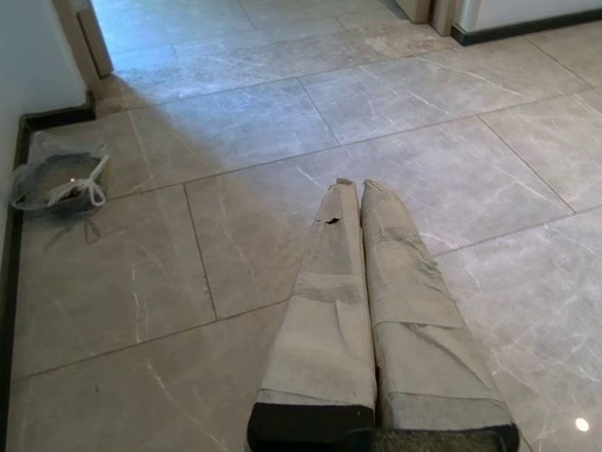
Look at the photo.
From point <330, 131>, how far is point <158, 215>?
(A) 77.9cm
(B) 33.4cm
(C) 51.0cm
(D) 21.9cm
(C)
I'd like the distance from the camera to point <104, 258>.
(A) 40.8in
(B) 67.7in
(A)
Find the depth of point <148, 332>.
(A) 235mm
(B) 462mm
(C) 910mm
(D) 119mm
(C)
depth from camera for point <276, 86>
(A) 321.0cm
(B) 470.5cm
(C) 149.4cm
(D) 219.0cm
(C)
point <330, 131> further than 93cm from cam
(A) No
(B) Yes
(B)
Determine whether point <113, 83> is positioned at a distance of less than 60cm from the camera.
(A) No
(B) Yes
(A)
